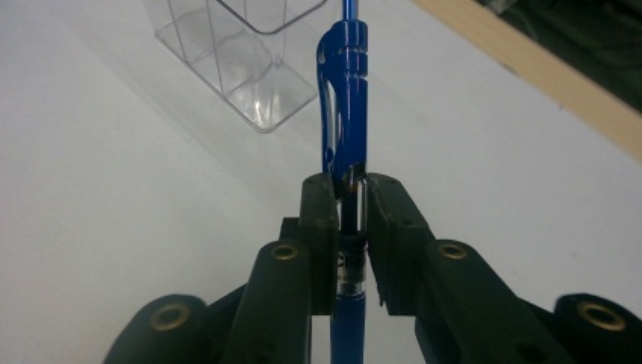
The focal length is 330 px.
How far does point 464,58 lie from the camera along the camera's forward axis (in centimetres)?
29.8

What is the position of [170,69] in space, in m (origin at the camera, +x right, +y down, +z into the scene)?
(-0.110, -0.082, 0.240)

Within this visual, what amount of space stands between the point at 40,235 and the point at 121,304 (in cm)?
6.1

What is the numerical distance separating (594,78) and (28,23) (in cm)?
176.1

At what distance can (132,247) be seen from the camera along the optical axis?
185 millimetres

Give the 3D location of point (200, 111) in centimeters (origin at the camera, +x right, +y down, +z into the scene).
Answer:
(-8.4, -4.9, 23.0)

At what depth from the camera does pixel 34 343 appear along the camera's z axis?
0.16 meters

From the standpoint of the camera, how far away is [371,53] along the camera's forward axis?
280 millimetres

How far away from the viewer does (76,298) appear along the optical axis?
17.1 centimetres

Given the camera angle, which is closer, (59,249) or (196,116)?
(59,249)

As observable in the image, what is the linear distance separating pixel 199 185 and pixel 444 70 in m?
0.22

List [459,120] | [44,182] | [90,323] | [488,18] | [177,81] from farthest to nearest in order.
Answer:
[488,18], [459,120], [177,81], [44,182], [90,323]

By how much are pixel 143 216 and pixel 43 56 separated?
0.14m

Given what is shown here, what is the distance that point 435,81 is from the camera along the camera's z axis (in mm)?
280

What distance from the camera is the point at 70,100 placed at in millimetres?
217

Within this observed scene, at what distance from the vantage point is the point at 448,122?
0.861 ft

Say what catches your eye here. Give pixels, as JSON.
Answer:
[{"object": "blue pen", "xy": [342, 114]}]

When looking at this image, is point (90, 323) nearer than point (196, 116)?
Yes
